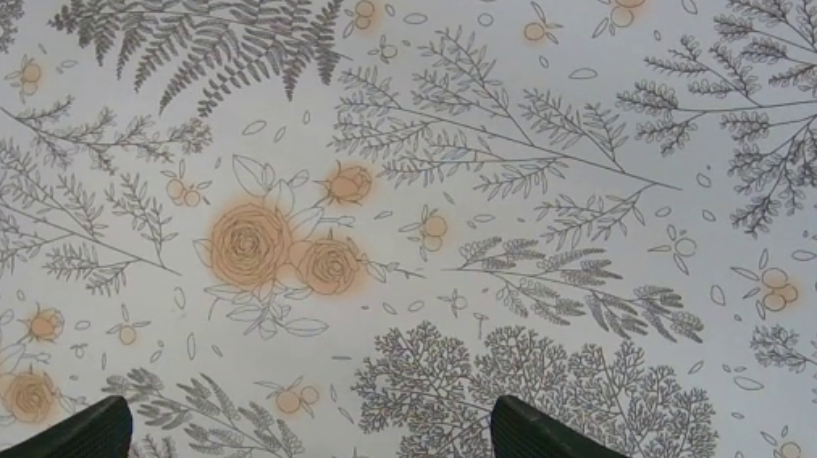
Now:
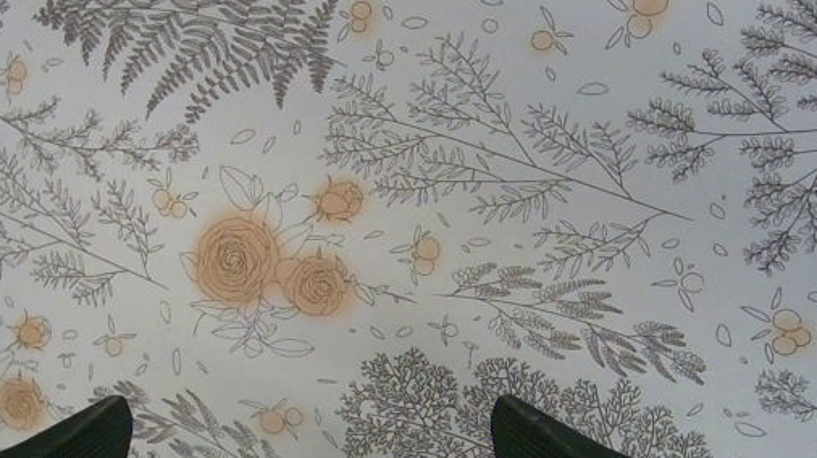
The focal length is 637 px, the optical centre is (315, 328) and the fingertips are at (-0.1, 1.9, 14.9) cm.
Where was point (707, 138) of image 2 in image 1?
[690, 114]
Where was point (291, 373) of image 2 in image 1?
[306, 352]
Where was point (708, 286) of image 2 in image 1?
[699, 250]
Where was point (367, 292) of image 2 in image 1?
[378, 270]
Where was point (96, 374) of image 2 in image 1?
[109, 364]
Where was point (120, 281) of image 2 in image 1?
[134, 270]
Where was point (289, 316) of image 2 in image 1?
[303, 297]
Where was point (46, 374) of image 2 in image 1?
[58, 366]
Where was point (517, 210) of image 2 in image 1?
[518, 186]
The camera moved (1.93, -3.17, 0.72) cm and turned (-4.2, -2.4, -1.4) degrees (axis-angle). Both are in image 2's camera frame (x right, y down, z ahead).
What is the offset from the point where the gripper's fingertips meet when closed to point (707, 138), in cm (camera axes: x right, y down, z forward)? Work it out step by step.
In image 1: (690, 114)
Lens distortion: small
Corrected for the turn = (690, 114) rotated by (4.2, 2.4, 1.4) degrees = (744, 64)
Parallax in y = 64 - 138 = -74 px
Pixels from centre = 64 - 328 = -264 px
Depth = (focal length × move down - pixels from centre × move ahead) / parallax = (637 × (-3.17) - (-264) × 0.72) / (-74) = (-2019.29 - (-190.08)) / (-74) = -1829.21 / (-74) = 24.7 cm
Right of the camera ≈ 15.4 cm
Down from the camera ≈ -7.5 cm
From the fingertips = (right, down, depth) - fingertips = (15.4, -7.5, 24.7) - (-0.1, 1.9, 14.9) = (15.5, -9.4, 9.8) cm
Would closing now pinch that exact spot? no
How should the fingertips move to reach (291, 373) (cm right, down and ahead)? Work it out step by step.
In image 1: (306, 352)
Lens distortion: small
Corrected for the turn = (306, 352) rotated by (4.2, 2.4, 1.4) degrees = (333, 305)
Parallax in y = 305 - 373 = -68 px
Pixels from centre = 305 - 328 = -23 px
Depth = (focal length × move down - pixels from centre × move ahead) / parallax = (637 × (-3.17) - (-23) × 0.72) / (-68) = (-2019.29 - (-16.56)) / (-68) = -2002.73 / (-68) = 29.5 cm
Right of the camera = (x - centre x) × depth / focal length = (291 - 315) × 29.5 / 637 = -1.1 cm
Down from the camera = (y - centre y) × depth / focal length = (373 - 328) × 29.5 / 637 = 2.1 cm
From the fingertips = (right, down, depth) - fingertips = (-1.1, 2.1, 29.5) - (-0.1, 1.9, 14.9) = (-1.0, 0.2, 14.6) cm
Would closing now pinch that exact spot? no
